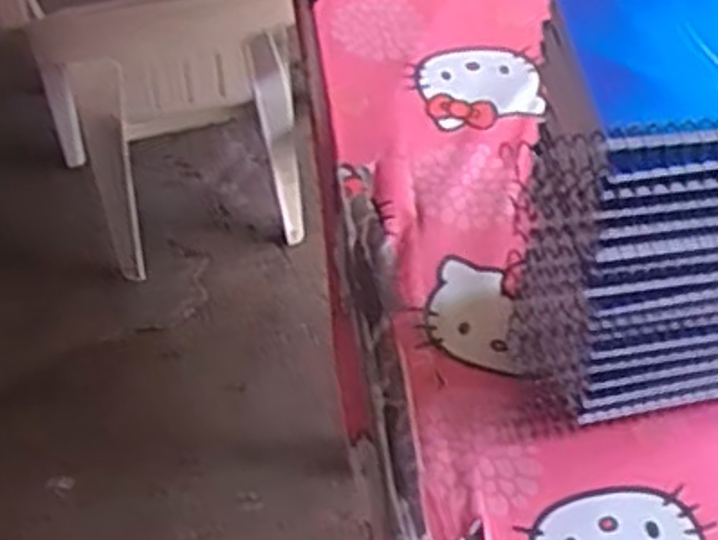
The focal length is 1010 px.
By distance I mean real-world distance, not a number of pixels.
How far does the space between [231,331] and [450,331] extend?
1100 mm

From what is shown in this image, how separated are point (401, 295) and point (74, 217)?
53.29 inches

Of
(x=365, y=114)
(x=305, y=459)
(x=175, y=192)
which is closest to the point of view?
(x=365, y=114)

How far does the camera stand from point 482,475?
0.46 meters

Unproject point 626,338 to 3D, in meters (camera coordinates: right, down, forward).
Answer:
(0.118, 0.030, 0.438)

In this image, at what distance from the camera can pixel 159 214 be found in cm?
178.2

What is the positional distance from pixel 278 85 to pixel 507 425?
1184 millimetres

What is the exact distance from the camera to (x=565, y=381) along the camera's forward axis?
455 mm

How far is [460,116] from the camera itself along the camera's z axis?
0.62m

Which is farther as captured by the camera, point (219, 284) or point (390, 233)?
point (219, 284)

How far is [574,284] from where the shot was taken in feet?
1.33

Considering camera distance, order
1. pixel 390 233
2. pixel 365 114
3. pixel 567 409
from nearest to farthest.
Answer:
1. pixel 567 409
2. pixel 390 233
3. pixel 365 114

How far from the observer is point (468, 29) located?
0.67 metres

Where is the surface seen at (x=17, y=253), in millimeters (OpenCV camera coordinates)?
(-552, -25, 1672)

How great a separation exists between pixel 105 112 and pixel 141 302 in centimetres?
33.3

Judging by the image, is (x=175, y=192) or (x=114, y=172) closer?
(x=114, y=172)

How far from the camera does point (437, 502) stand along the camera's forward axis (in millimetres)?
458

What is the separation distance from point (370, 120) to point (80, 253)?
1.15 meters

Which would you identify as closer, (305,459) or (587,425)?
(587,425)

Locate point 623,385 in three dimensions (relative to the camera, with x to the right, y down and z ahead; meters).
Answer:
(0.123, 0.054, 0.466)

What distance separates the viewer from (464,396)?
49.1 centimetres

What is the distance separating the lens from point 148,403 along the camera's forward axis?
154.0 centimetres

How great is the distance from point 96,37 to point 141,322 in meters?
0.49
